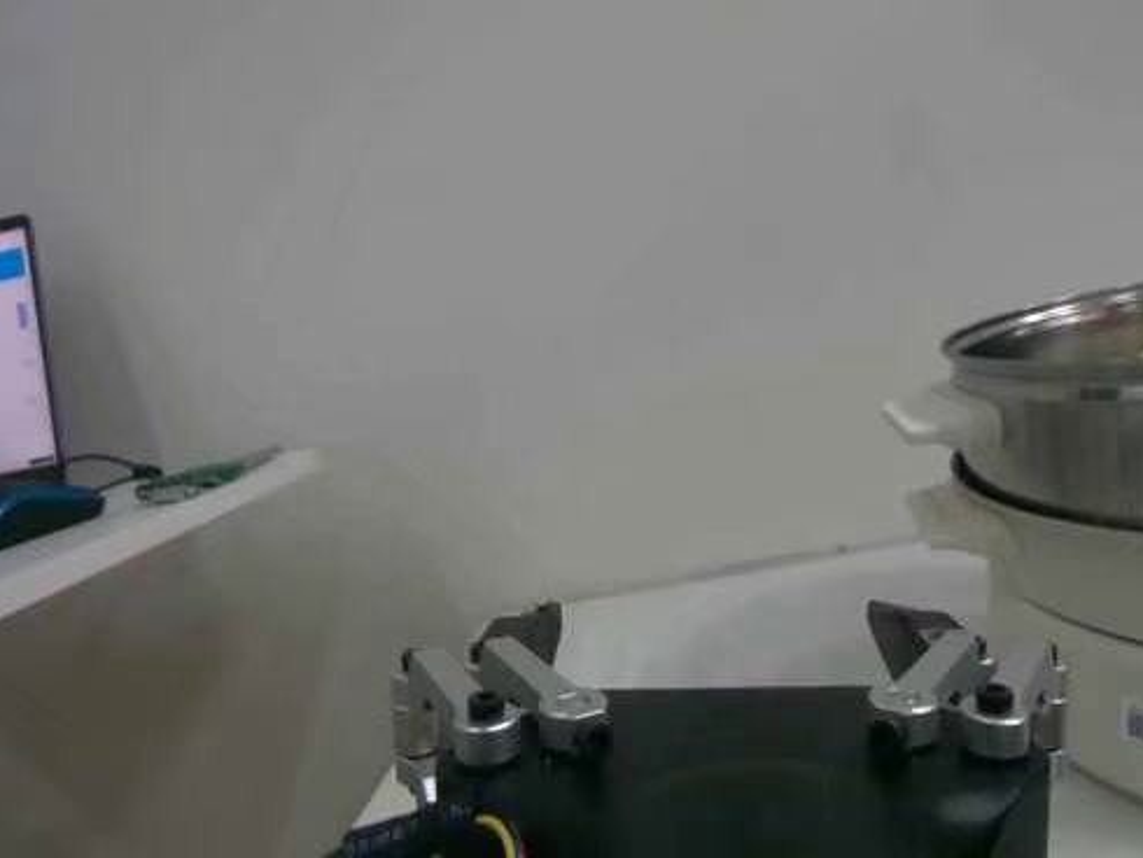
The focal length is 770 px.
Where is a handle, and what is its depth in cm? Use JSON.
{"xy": [945, 418], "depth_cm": 38.2}
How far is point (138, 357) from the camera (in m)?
0.74
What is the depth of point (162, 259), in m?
0.72
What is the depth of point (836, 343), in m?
0.70
